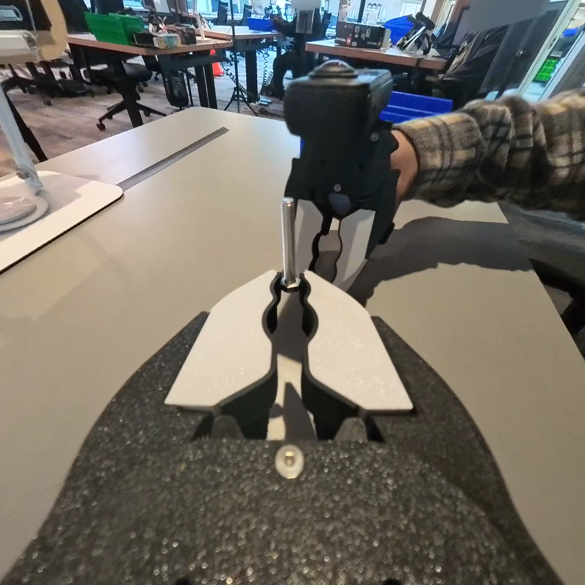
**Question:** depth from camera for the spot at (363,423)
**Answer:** Approx. 6.1 centimeters

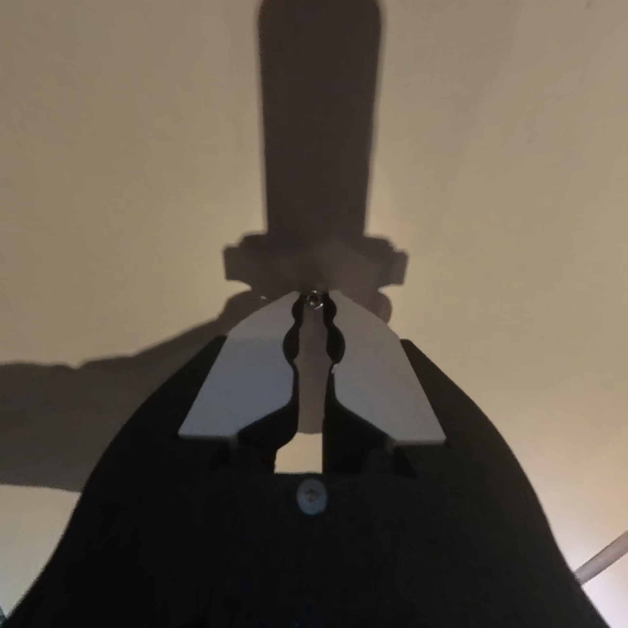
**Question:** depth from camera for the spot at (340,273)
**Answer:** Approx. 14.1 centimeters

